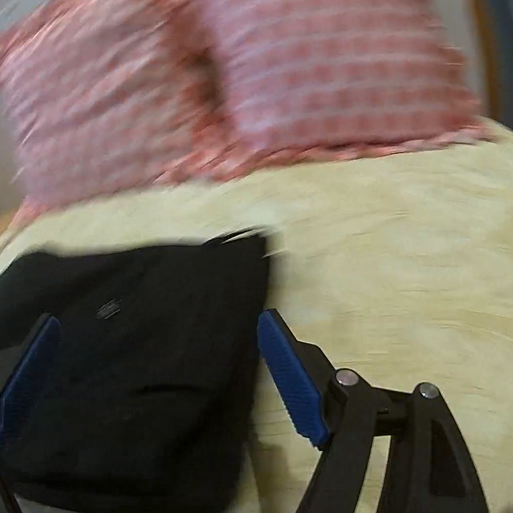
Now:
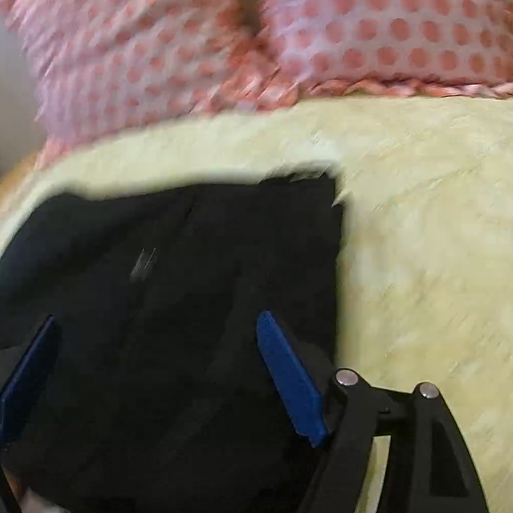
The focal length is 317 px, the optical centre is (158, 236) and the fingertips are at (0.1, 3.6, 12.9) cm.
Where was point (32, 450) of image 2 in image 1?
[22, 456]
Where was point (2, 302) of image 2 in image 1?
out of view
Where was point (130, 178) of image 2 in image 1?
[98, 240]
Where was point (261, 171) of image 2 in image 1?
[212, 235]
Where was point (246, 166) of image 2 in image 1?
[198, 231]
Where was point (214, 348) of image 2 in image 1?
[175, 373]
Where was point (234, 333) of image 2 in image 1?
[191, 361]
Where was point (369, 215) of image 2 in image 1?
[300, 266]
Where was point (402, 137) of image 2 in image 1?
[339, 197]
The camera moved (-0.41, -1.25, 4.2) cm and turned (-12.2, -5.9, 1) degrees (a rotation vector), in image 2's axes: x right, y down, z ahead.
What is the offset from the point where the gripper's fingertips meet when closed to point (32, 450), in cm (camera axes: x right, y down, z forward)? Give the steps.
Match in image 1: (22, 456)
Lens distortion: too large to triangulate
Depth ≈ 13.4 cm
Right of the camera ≈ -6.9 cm
Down from the camera ≈ 11.8 cm
Offset = (right, down, depth) - fingertips = (-6.9, 11.8, 13.4) - (0.1, 3.6, 12.9) = (-7.0, 8.2, 0.5) cm
Between the fingers? no
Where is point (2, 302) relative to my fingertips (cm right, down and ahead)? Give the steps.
Match in image 1: out of view, so can't triangulate
Depth ≈ 25.5 cm
Right of the camera ≈ -14.0 cm
Down from the camera ≈ 6.0 cm
Offset = (right, down, depth) - fingertips = (-14.0, 6.0, 25.5) - (0.1, 3.6, 12.9) = (-14.1, 2.4, 12.6) cm
Between the fingers? no
